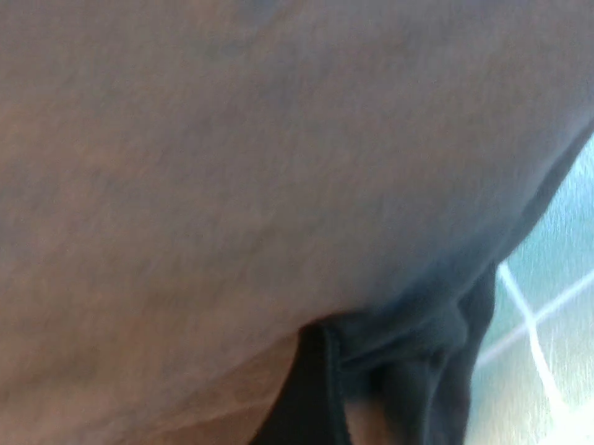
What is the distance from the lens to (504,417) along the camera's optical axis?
159mm

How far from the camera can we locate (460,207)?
0.134 metres

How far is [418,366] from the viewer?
0.460 ft

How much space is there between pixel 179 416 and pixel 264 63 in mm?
77

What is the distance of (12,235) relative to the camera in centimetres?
10.0

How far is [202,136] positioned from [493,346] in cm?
9.8

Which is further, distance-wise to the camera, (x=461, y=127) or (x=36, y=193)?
(x=461, y=127)

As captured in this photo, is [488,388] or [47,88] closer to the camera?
[47,88]

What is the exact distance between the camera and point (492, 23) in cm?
12.8

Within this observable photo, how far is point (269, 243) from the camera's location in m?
0.120

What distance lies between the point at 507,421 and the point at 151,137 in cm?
12.5

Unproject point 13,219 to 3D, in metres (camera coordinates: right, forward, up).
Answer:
(-0.052, 0.100, 0.001)

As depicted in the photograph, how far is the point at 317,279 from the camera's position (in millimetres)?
125

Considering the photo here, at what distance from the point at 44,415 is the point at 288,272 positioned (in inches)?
2.25

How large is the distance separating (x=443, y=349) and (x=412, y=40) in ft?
0.247

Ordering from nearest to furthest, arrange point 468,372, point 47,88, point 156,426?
point 47,88, point 156,426, point 468,372

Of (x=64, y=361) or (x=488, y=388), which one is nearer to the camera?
(x=64, y=361)

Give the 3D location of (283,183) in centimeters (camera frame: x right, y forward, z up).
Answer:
(-0.3, 11.8, 0.8)

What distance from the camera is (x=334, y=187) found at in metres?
0.122

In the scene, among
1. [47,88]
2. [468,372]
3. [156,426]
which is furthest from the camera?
[468,372]

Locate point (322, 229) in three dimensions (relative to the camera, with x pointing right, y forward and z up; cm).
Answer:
(0.6, 12.3, -0.2)

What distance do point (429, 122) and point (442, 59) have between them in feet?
0.045

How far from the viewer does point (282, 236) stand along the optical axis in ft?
0.396
